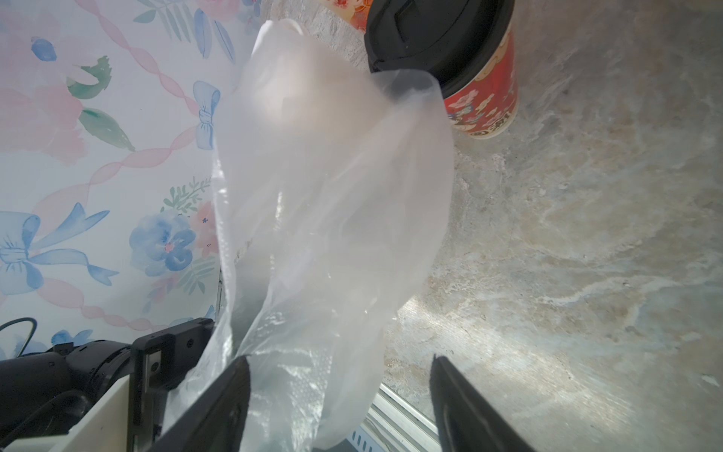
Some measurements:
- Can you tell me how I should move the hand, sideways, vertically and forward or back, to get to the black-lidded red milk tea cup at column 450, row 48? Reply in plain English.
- For the tool tip to get to the black-lidded red milk tea cup at column 450, row 48, move it 5.7 cm to the right, 10.8 cm up and 10.5 cm forward.
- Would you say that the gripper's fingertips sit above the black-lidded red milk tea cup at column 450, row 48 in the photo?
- No.
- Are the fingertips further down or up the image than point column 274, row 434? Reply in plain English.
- In the image, the fingertips appear further up.
